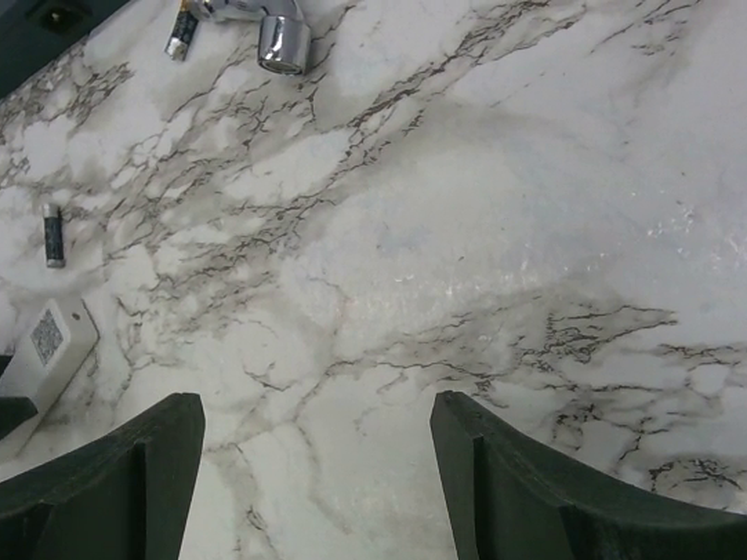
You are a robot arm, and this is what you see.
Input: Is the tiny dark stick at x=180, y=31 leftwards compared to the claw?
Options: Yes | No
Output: Yes
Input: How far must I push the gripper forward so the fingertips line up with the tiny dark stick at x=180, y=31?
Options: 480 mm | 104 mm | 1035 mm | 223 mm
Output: 223 mm
